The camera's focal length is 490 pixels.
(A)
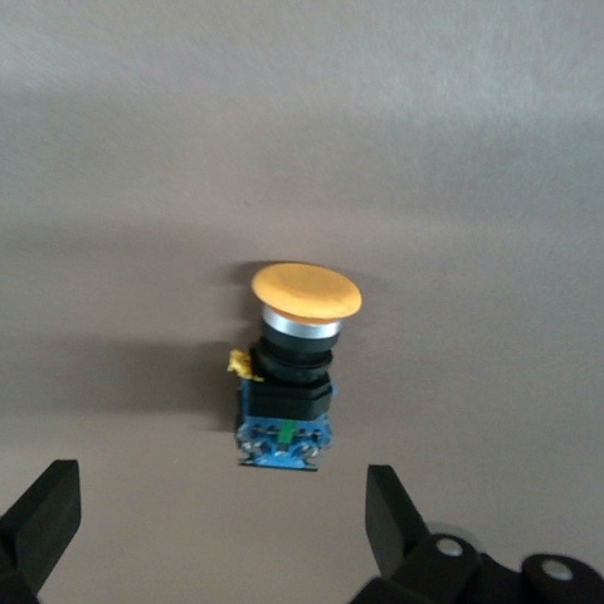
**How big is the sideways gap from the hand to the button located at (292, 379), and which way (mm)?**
24 millimeters to the right

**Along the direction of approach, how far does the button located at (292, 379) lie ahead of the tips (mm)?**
Approximately 18 millimeters

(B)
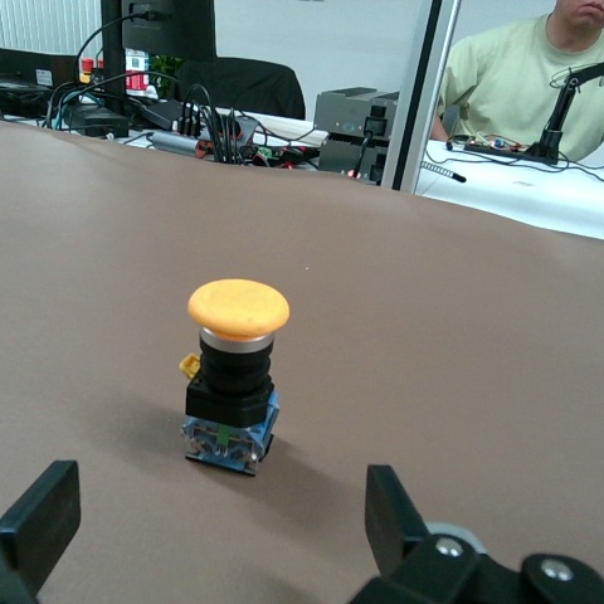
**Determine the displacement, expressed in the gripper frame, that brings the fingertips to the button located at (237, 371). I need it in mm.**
4 millimeters to the right; 36 millimeters up; 22 millimeters forward

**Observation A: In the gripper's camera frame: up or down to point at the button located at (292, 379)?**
Up

